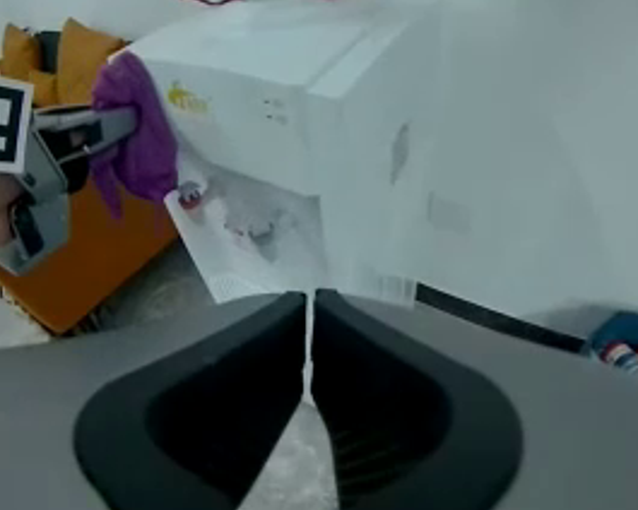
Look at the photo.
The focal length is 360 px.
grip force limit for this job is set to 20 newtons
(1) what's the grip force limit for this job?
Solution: 20 newtons
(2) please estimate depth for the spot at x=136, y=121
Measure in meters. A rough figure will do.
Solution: 0.32 metres.
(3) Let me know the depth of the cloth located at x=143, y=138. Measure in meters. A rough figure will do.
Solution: 0.33 metres.
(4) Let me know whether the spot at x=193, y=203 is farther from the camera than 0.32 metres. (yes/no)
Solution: Yes.
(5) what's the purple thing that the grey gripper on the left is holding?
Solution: a cloth
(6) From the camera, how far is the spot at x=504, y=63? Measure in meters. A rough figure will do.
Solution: 0.45 metres.
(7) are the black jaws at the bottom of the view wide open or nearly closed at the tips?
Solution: nearly closed
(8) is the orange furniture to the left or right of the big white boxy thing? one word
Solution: left
